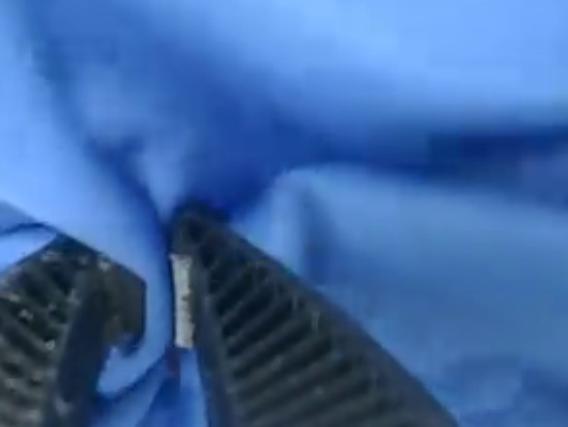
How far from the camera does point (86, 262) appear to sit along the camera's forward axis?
116 millimetres

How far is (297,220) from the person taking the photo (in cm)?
12.9

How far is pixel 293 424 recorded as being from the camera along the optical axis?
9.3 centimetres

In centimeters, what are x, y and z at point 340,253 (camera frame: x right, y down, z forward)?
(0.8, 0.6, 13.1)

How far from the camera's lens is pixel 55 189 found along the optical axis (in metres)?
0.120

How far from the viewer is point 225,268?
115 mm

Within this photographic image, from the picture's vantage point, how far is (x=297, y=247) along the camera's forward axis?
130 mm

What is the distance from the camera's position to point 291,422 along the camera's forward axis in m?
0.093

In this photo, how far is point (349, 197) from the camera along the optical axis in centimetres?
12.8

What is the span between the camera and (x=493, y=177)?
128 millimetres

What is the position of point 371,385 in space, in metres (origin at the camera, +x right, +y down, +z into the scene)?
(0.009, 0.018, 0.096)
